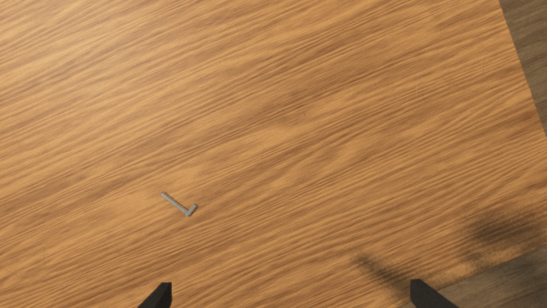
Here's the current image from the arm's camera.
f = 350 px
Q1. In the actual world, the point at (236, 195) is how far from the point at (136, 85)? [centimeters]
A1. 14.3cm

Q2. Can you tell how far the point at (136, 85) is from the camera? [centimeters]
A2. 33.9cm

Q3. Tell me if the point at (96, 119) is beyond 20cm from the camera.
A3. yes

